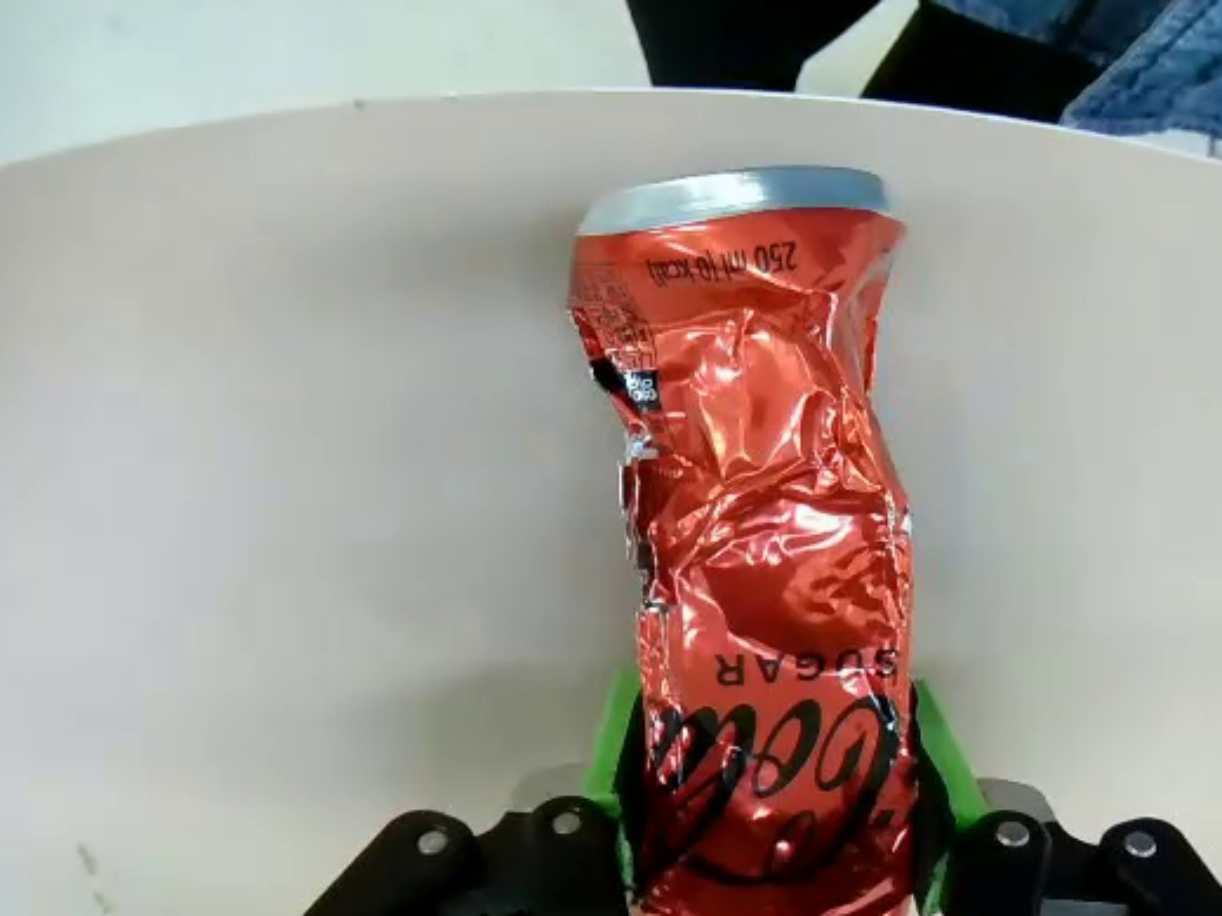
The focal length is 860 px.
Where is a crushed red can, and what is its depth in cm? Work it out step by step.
Pixel: (724, 290)
Edges: (643, 586), (909, 579)
Size in the image = sqrt((909 - 643)^2 + (586 - 579)^2) = 266 px
Actual size: about 3.8 cm
Depth = focal length * actual size / size in the image = 860 * 3.8 / 266 = 12.3 cm
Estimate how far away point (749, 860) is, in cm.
11.7
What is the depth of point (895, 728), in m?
0.120
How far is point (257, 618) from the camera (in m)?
0.151
